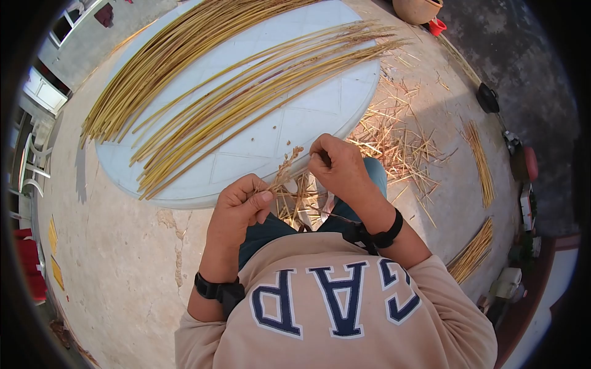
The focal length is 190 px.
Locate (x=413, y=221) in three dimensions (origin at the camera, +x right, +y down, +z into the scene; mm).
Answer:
(738, 245, 1011)

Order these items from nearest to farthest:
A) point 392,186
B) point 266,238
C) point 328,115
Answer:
point 328,115
point 266,238
point 392,186

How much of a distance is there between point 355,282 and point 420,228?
1.092 metres

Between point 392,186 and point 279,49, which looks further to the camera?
point 392,186

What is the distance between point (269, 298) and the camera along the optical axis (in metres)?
0.193

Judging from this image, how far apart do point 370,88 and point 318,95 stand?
11.9cm

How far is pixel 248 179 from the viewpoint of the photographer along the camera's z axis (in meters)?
0.246

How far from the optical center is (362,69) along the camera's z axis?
0.347 metres

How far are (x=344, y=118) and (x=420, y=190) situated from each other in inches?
40.81

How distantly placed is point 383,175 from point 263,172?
399 millimetres

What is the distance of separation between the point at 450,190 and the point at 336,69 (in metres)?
1.305

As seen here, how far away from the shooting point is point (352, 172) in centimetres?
23.8

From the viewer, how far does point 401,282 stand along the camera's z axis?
0.191 meters

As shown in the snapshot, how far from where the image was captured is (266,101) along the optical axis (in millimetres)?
313

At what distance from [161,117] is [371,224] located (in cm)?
44.2

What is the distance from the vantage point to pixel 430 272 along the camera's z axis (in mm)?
226

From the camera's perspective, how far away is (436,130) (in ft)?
3.791

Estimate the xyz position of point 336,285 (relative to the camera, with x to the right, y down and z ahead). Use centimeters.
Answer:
(4.9, 12.8, 20.6)

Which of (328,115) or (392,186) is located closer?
(328,115)

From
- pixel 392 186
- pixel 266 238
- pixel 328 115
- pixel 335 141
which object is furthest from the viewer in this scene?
pixel 392 186

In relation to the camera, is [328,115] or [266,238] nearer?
[328,115]

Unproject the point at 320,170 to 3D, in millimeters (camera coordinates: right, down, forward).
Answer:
(32, -16, 257)

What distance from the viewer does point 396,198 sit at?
1.038 metres
